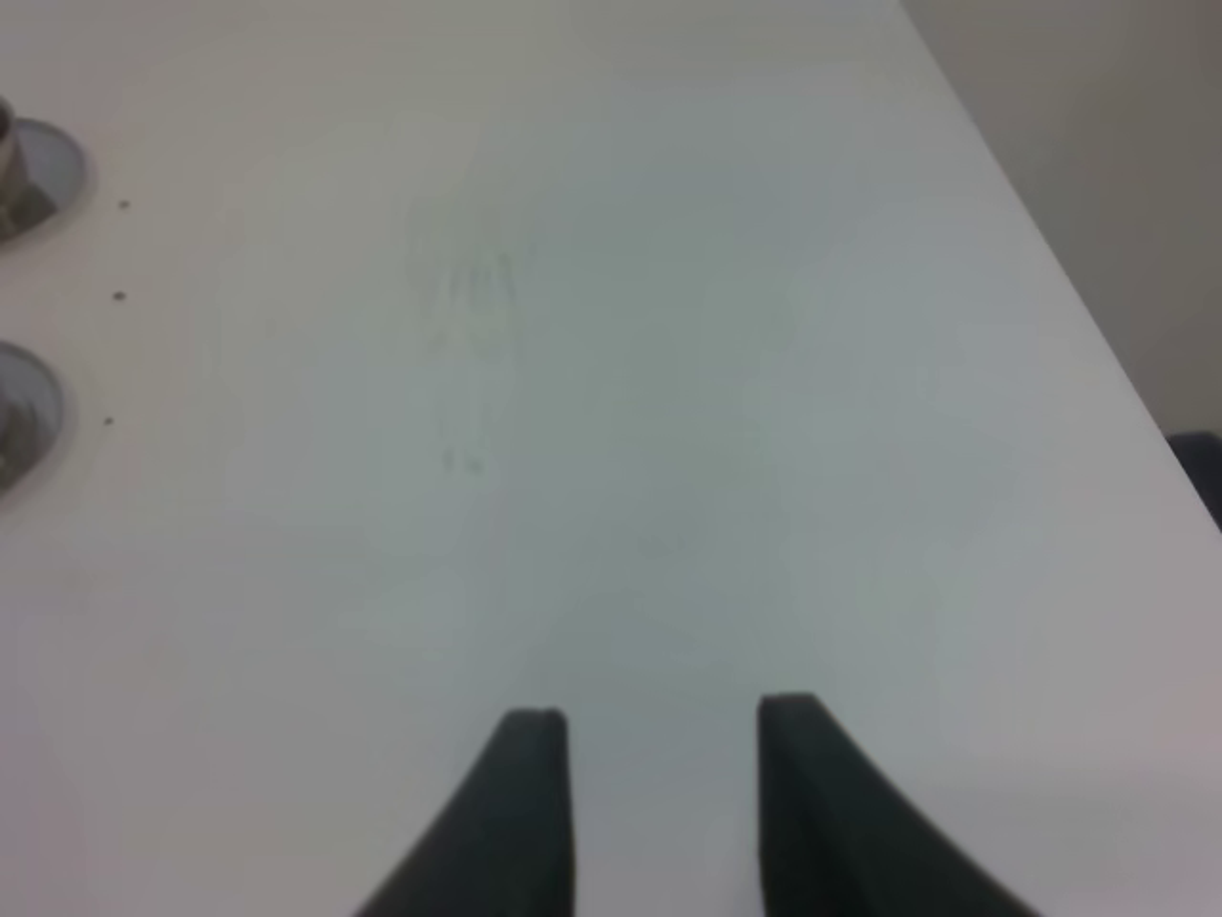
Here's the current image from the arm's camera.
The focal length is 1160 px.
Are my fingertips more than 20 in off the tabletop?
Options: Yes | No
No
